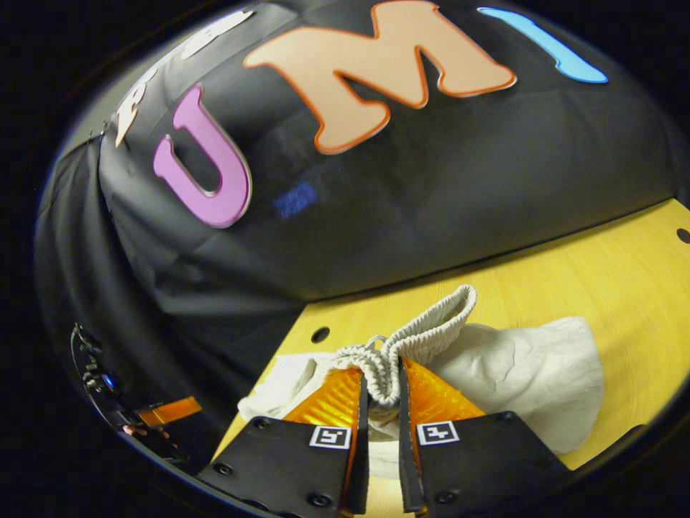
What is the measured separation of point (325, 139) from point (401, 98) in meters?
0.141

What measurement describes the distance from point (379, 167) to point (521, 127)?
0.833ft

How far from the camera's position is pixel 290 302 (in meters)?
0.595

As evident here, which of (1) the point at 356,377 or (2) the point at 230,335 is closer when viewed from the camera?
(1) the point at 356,377

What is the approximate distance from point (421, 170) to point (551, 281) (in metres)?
0.291

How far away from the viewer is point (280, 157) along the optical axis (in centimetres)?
35.7

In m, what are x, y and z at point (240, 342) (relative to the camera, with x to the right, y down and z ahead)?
(-0.337, 0.286, 0.630)

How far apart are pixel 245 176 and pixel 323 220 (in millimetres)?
178

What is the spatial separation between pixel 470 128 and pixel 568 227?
0.278m

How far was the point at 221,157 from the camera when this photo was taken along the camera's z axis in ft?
1.140

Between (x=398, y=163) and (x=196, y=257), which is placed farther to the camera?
(x=196, y=257)

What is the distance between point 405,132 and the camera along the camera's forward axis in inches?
11.64

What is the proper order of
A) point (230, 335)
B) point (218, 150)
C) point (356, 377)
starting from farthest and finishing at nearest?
point (230, 335), point (218, 150), point (356, 377)

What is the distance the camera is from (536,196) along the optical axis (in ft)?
0.901

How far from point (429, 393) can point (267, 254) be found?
1.507ft

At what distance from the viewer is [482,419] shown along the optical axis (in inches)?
2.23

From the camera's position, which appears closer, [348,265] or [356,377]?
[356,377]

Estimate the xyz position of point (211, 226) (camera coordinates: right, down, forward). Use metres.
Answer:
(-0.302, -0.081, 0.453)

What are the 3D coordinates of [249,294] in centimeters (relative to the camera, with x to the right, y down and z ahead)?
(-25.9, 10.4, 57.5)

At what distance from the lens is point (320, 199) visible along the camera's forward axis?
40.0 cm

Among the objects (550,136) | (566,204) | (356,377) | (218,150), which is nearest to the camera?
(356,377)

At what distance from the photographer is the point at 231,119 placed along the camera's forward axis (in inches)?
11.68

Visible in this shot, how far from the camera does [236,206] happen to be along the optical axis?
413mm
